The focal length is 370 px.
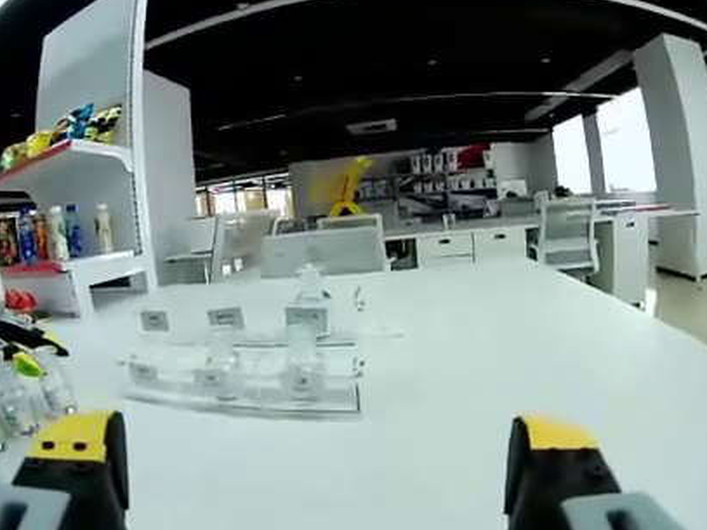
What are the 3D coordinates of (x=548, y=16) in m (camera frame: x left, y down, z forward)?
(-2.112, -2.507, 2.759)

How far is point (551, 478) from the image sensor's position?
73 millimetres

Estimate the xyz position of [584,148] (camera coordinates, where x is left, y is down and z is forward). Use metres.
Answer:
(-4.157, -1.967, 5.334)

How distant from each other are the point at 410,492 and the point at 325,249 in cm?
111.0

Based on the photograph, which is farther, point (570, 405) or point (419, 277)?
point (419, 277)

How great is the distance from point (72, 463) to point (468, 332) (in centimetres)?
59.7

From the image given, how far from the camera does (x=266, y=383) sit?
40.9 centimetres

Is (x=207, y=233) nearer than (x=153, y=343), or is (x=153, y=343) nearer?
(x=153, y=343)

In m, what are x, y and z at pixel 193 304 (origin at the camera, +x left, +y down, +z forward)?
(0.457, 0.120, 0.982)

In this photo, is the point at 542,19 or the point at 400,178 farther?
the point at 400,178

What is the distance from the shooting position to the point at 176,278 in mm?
2926

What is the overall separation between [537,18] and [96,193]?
4089mm

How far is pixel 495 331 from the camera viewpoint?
0.585 metres

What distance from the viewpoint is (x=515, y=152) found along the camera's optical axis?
5737 millimetres

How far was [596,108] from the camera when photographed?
487.0cm

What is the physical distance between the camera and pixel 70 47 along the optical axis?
107.7cm

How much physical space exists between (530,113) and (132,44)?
20.078 feet

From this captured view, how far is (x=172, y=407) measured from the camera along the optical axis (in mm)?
400

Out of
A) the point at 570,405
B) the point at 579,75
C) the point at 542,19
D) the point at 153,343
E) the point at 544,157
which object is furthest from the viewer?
the point at 544,157

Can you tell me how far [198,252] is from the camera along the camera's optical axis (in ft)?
9.258

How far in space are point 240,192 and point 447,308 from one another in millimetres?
5386

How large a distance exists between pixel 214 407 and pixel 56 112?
161.5 cm

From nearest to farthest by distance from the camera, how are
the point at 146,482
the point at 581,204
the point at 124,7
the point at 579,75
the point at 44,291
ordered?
the point at 146,482, the point at 44,291, the point at 124,7, the point at 581,204, the point at 579,75
